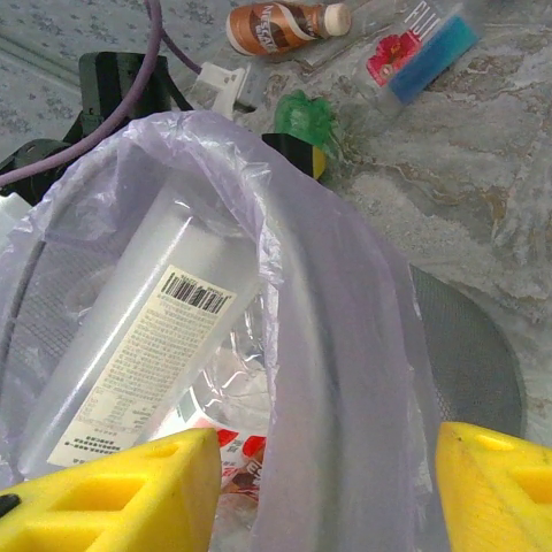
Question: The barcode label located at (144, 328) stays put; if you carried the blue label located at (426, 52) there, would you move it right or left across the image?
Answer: left

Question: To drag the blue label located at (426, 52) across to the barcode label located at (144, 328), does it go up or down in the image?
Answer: down

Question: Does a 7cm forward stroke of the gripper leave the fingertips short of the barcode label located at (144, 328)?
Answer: yes

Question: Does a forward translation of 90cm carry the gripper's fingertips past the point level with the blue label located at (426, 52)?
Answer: yes

